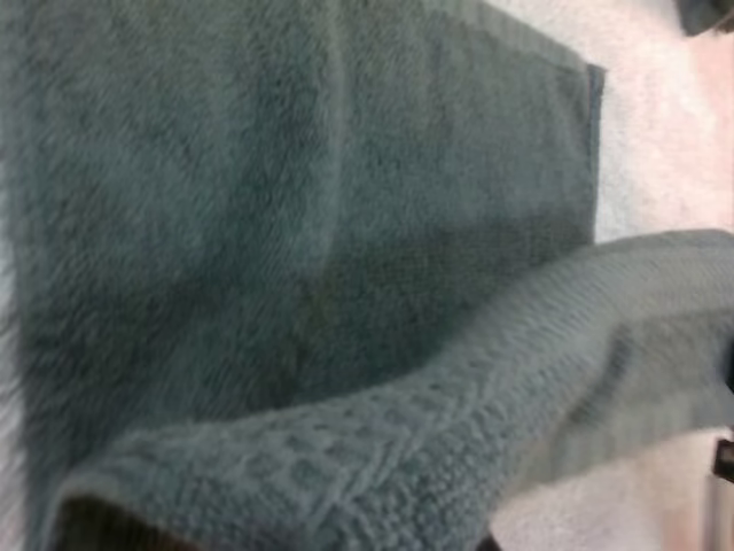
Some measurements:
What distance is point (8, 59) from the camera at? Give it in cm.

Maybe 12.6 cm.

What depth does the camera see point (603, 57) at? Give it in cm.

It's 33.5 cm away.

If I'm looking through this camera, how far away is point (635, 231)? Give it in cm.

Around 37.2 cm.

